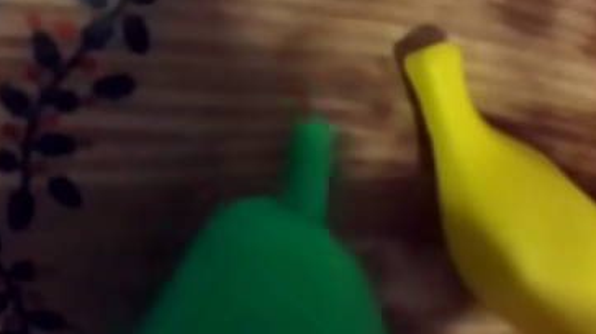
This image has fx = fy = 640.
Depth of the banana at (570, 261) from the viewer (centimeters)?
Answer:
Estimated at 11.6 cm.
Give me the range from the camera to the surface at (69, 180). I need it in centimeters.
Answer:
It's roughly 11.8 cm from the lens.
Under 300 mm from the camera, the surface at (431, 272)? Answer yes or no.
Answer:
Yes
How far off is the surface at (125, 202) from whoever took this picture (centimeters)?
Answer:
Around 12.2 cm.
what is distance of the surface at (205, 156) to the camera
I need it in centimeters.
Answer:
I'd say 12.4 cm.
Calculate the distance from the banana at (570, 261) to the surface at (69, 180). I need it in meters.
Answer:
0.099 m or so.
